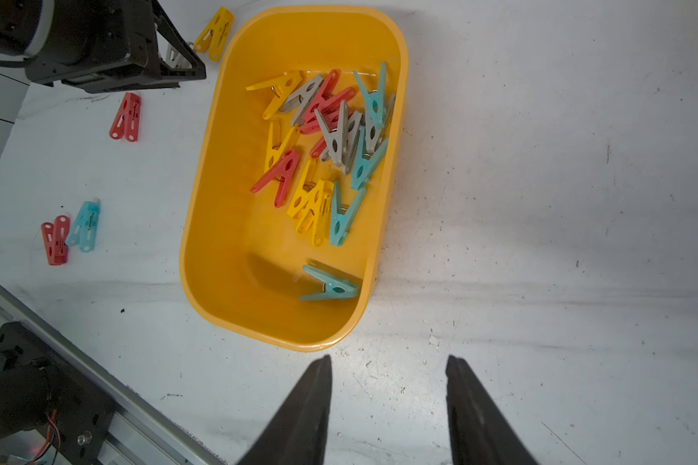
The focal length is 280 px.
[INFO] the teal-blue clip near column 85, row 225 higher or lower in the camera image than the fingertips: higher
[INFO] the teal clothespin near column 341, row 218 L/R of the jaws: left
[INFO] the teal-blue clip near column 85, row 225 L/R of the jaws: left
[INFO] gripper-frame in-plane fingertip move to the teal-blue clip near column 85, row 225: left 37.3 cm and down 7.6 cm
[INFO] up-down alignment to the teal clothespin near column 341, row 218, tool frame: down 3.1 cm
